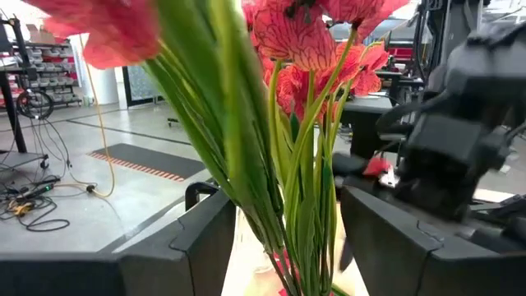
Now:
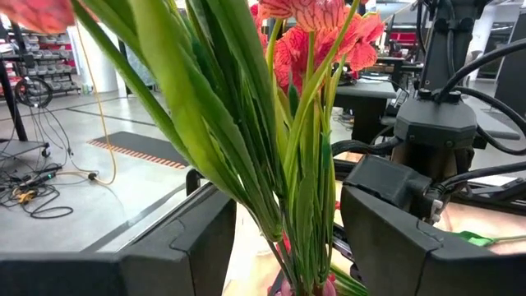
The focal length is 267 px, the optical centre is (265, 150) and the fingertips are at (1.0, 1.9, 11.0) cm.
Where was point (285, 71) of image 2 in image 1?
[289, 99]
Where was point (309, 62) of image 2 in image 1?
[309, 94]
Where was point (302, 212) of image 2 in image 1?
[303, 232]
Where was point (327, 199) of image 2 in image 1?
[328, 219]
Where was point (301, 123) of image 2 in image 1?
[301, 147]
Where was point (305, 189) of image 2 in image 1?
[306, 210]
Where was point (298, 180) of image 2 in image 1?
[300, 201]
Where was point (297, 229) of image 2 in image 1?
[299, 249]
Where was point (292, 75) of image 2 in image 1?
[294, 104]
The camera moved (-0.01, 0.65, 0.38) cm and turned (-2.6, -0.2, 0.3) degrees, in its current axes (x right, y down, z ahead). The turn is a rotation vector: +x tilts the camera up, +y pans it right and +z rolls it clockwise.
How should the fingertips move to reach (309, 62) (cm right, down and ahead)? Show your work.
Match in image 1: (309, 94)
Lens distortion: small
Corrected for the turn = (309, 94) rotated by (2.6, 0.2, -0.3) degrees = (310, 81)
Shift in y = 81 - 62 = 19 px
Pixels from centre = 81 - 150 = -69 px
Depth = (focal length * move down - pixels from centre * move ahead) / shift = (267 * 0.65 - (-69) * 0.38) / 19 = (173.55 - (-26.22)) / 19 = 199.77 / 19 = 10.5 cm
Right of the camera = (x - centre x) * depth / focal length = (309 - 265) * 10.5 / 267 = 1.7 cm
Down from the camera = (y - centre y) * depth / focal length = (62 - 150) * 10.5 / 267 = -3.5 cm
From the fingertips = (right, down, depth) - fingertips = (1.7, -3.5, 10.5) - (1.0, 1.9, 11.0) = (0.7, -5.4, -0.5) cm
If I closed now, would that point be between the fingertips? no
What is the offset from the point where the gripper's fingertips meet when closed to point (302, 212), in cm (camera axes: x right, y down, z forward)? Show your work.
Match in image 1: (303, 232)
Lens distortion: small
Corrected for the turn = (303, 232) rotated by (2.6, 0.2, -0.3) degrees = (304, 219)
Shift in y = 219 - 212 = 7 px, too small to triangulate
Estimated depth ≈ 12.1 cm
Right of the camera = (x - centre x) * depth / focal length = (302 - 265) * 12.1 / 267 = 1.7 cm
Down from the camera = (y - centre y) * depth / focal length = (212 - 150) * 12.1 / 267 = 2.8 cm
From the fingertips = (right, down, depth) - fingertips = (1.7, 2.8, 12.1) - (1.0, 1.9, 11.0) = (0.7, 0.9, 1.1) cm
If I closed now, would that point be between the fingertips? maybe
